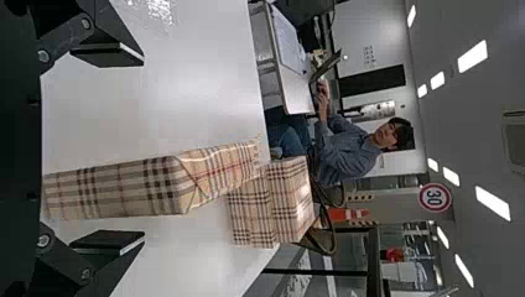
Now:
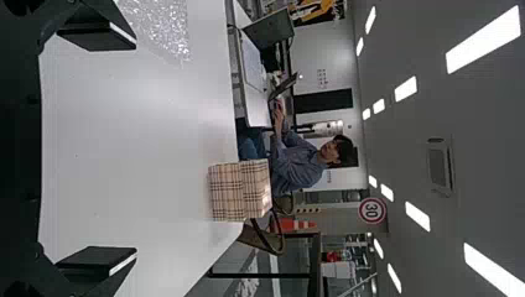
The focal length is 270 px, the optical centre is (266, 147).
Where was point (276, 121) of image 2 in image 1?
[320, 107]
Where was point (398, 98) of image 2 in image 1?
[462, 68]
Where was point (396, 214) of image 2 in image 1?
[464, 200]
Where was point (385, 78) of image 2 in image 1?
[445, 47]
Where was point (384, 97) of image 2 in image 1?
[444, 69]
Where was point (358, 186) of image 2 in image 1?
[415, 170]
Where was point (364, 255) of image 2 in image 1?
[426, 244]
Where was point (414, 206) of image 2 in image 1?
[486, 191]
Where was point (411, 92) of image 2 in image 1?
[480, 59]
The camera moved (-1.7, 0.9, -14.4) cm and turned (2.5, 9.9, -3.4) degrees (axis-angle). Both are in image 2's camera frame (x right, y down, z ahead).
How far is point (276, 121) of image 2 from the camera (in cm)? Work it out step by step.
Match in image 1: (320, 107)
Lens distortion: small
Corrected for the turn = (320, 107) rotated by (-2.5, -9.9, 3.4) degrees = (274, 121)
Parallax in x = 274 - 276 = -2 px, too small to triangulate
Depth by eye ≈ 187.6 cm
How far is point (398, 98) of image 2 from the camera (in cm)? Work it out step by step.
Match in image 1: (462, 68)
Lens distortion: small
Corrected for the turn = (462, 68) rotated by (-2.5, -9.9, 3.4) degrees = (400, 97)
Parallax in x = 400 - 398 = 2 px, too small to triangulate
Depth by eye ≈ 549.4 cm
